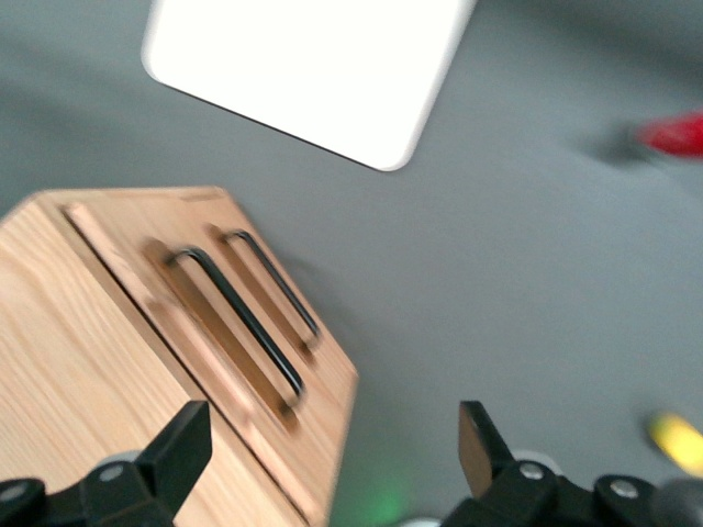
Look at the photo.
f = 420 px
Along the viewing direction, how far away is the surface at (237, 18)? [inches]
=> 22.3
Range to the surface at (334, 449)? [inches]
=> 16.7
What is the depth value of the surface at (229, 286)? [inches]
=> 14.9
i need the depth for the surface at (242, 322)
[inches]
=> 15.4
So is the surface at (43, 296) further from the camera than 6.8 inches, would you say?
=> yes
Could you estimate how far the surface at (510, 217) is from the camera? [inches]
=> 23.4
